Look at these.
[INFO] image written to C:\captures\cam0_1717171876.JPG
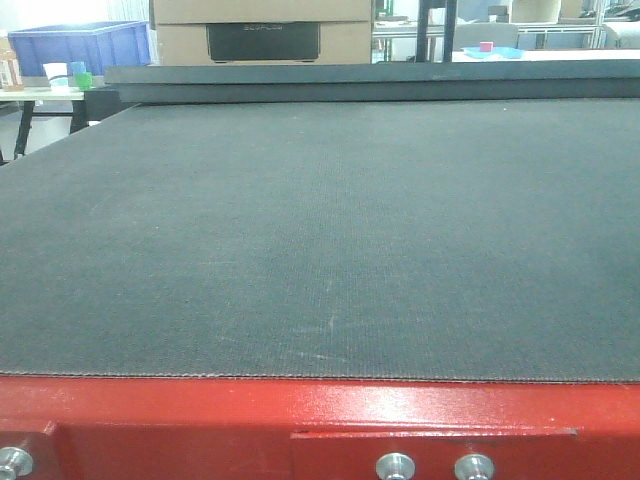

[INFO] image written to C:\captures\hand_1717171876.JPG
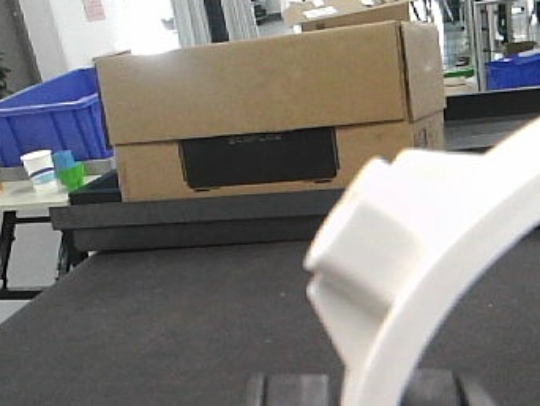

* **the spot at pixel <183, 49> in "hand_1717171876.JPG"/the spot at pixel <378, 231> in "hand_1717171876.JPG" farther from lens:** The spot at pixel <183, 49> in "hand_1717171876.JPG"
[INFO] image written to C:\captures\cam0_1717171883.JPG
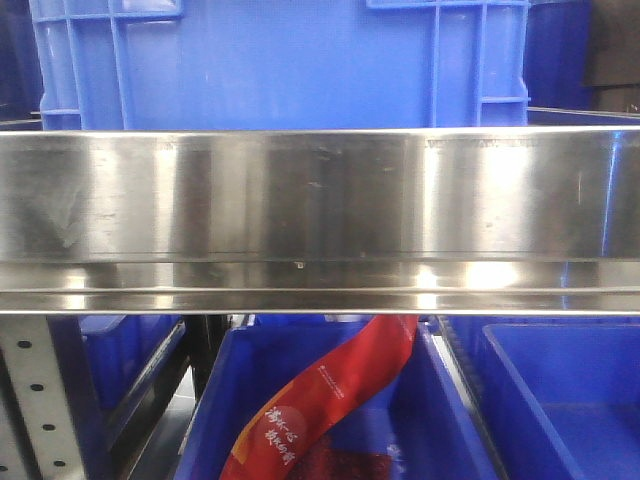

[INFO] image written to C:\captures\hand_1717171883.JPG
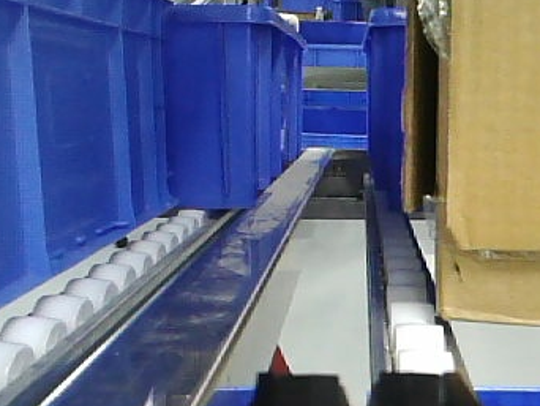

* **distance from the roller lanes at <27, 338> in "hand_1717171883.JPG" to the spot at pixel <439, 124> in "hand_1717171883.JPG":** 19.8 cm
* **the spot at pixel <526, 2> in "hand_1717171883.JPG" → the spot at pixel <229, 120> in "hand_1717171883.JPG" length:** 36.9 cm
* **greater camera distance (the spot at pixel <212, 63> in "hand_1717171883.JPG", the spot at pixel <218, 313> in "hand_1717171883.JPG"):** The spot at pixel <212, 63> in "hand_1717171883.JPG"
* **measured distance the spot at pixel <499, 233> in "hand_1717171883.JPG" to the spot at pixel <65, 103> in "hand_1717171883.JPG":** 24.1 cm
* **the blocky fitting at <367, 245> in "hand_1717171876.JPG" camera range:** 8.6 cm
